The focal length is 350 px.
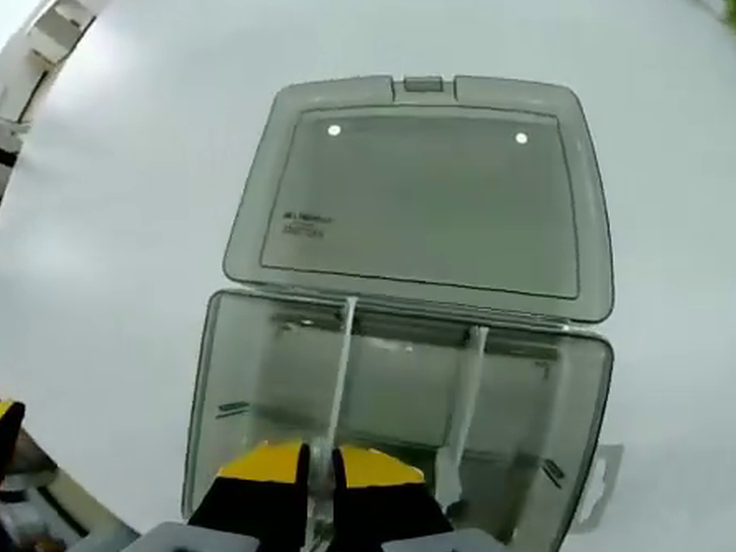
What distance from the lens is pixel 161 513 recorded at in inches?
6.55

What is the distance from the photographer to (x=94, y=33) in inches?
16.00

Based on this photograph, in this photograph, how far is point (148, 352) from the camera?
0.636ft

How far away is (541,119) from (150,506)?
0.337 metres

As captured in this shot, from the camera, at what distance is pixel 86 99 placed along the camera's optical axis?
0.314 meters

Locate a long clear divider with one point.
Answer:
(337,373)

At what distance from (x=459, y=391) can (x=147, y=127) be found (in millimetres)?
320

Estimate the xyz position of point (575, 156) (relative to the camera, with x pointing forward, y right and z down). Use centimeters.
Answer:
(13.2, 9.7, -5.4)

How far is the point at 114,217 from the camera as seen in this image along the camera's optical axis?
23.2 centimetres

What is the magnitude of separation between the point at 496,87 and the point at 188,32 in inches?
13.32

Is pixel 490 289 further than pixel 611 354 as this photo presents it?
Yes

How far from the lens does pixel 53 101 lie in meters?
0.371

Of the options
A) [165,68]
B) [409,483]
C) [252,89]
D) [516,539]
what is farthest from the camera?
[165,68]

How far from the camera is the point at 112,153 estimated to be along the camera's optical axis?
0.255 m

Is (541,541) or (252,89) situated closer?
(541,541)

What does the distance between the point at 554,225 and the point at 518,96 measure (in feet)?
0.227

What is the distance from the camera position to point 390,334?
0.162 m

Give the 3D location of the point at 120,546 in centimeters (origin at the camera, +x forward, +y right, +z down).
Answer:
(15.4, -18.3, 21.1)
